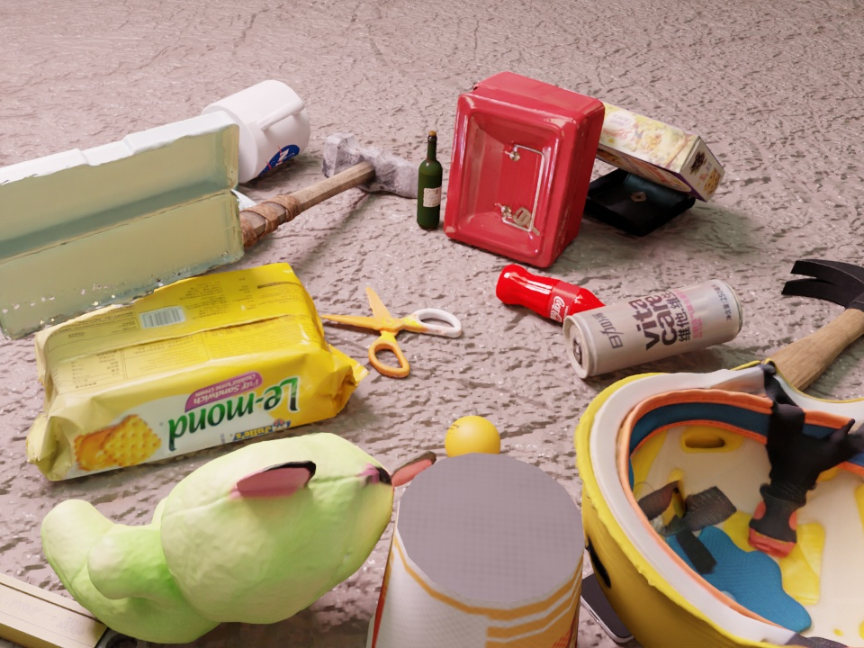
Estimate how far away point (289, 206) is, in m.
0.791
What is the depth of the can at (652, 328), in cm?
68.0
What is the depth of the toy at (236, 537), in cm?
45.8
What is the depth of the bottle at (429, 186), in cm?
84.0
